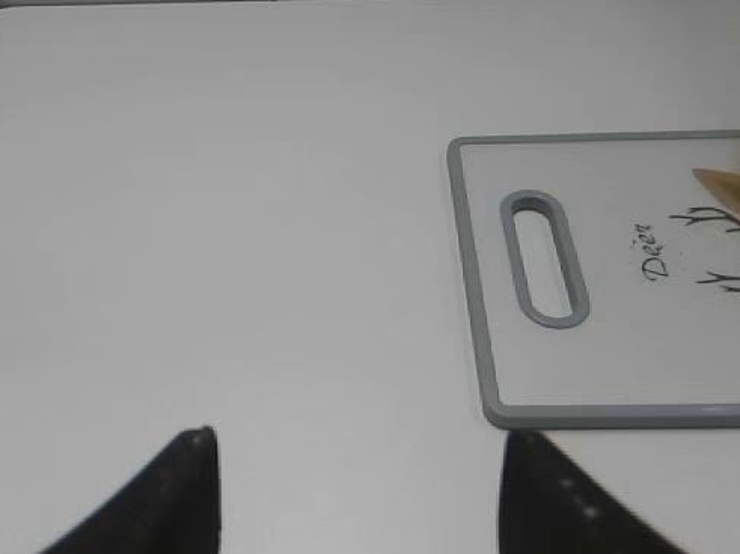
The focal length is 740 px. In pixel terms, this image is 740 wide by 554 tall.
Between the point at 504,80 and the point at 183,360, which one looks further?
the point at 504,80

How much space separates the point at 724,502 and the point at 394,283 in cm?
20.5

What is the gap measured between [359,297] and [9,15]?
0.45m

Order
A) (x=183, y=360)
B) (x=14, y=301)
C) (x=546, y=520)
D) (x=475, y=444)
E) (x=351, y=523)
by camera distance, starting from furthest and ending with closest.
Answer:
(x=14, y=301) > (x=183, y=360) > (x=475, y=444) > (x=351, y=523) > (x=546, y=520)

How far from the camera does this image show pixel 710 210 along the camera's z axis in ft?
1.57

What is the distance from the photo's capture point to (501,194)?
0.49 m

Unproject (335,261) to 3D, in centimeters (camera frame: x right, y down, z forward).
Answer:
(-2.2, -1.0, 46.0)

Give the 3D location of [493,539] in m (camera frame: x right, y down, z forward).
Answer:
(0.057, 0.123, 0.347)

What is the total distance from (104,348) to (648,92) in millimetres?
429

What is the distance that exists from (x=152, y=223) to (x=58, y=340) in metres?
0.10

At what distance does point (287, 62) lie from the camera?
1.972 feet

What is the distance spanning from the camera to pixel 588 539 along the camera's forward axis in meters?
0.09

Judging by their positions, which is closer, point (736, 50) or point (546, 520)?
point (546, 520)

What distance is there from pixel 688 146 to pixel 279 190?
28.0 cm

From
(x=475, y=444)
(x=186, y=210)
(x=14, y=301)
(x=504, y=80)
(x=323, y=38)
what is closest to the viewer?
(x=475, y=444)

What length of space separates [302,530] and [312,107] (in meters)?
0.33

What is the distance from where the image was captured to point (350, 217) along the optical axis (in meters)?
0.48

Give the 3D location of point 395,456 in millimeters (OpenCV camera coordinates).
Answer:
(13, 91, 374)

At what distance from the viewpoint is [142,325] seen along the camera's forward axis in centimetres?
42.8

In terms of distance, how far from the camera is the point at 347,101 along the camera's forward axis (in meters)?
0.57

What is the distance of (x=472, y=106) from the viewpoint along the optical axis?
560mm

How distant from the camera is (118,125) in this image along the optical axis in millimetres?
549

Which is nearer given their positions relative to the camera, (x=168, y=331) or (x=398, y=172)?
(x=168, y=331)
